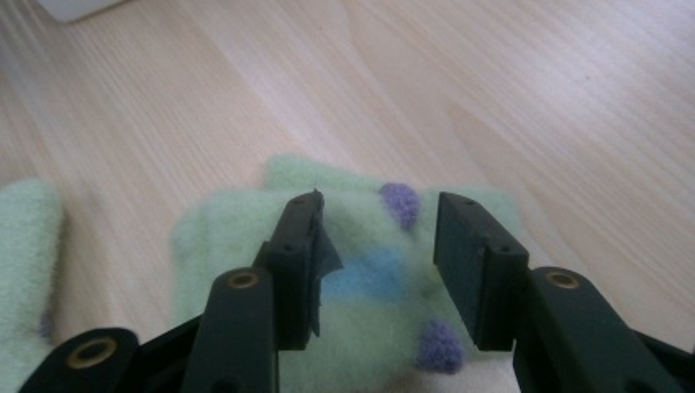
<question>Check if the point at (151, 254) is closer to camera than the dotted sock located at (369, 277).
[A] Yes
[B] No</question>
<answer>B</answer>
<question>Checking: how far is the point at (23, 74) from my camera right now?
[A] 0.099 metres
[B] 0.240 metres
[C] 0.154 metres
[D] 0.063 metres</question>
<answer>C</answer>
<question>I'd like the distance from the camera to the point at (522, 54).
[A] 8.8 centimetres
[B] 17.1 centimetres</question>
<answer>B</answer>
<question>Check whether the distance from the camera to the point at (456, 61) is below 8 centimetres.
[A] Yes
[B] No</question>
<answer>B</answer>
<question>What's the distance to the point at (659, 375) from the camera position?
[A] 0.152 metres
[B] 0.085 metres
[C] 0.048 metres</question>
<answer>C</answer>
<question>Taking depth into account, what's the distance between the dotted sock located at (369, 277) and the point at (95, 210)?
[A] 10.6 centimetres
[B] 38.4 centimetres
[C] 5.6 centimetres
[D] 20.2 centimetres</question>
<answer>A</answer>
